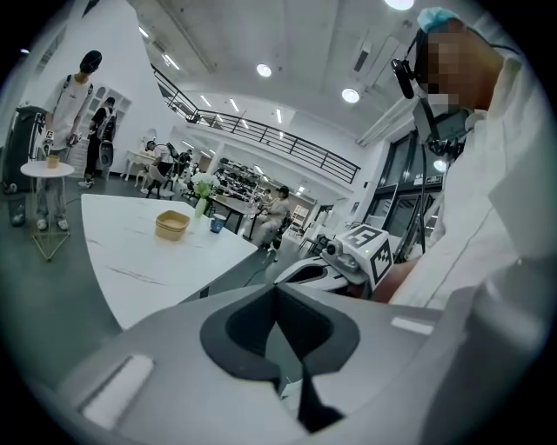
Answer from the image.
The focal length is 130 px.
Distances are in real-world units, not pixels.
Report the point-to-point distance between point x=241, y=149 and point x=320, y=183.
3.17 metres
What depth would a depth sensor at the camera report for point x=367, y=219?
3.09 metres
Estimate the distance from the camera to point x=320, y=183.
4.35 metres
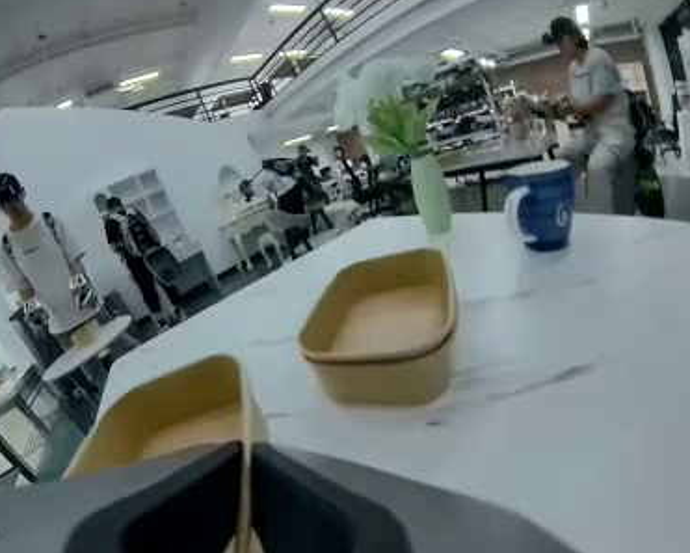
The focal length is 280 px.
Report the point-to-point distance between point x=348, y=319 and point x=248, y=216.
3.82 metres
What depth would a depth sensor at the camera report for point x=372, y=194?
3.75 metres
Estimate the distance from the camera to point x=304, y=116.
5.30 metres
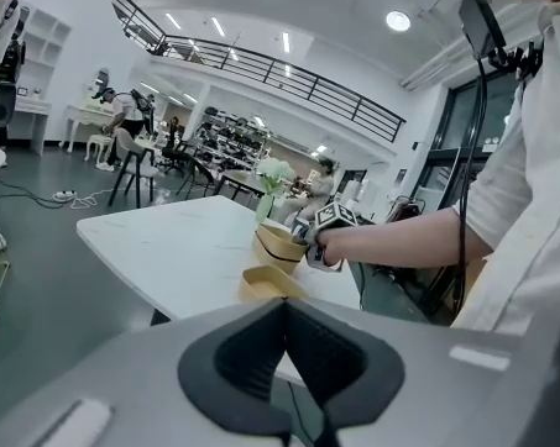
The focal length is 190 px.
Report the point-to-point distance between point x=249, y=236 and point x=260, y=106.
4.71 metres
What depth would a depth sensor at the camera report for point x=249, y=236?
0.64 metres
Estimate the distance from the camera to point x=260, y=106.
4.22 metres
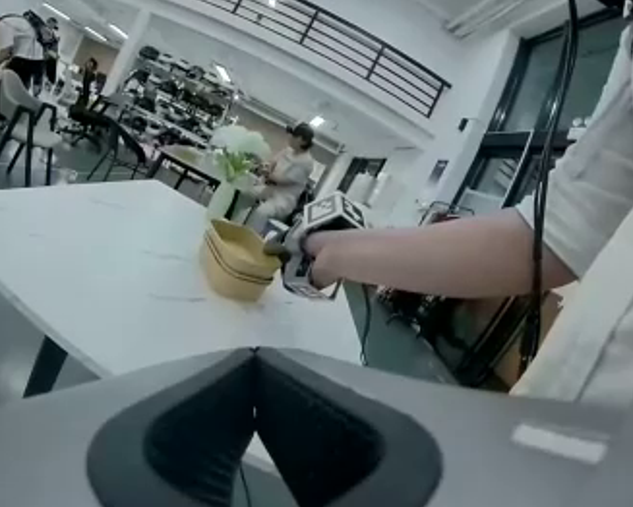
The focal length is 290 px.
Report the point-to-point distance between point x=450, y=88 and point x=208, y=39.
4.06 metres
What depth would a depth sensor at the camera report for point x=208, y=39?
3.63 metres
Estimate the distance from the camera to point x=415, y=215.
4.10 metres
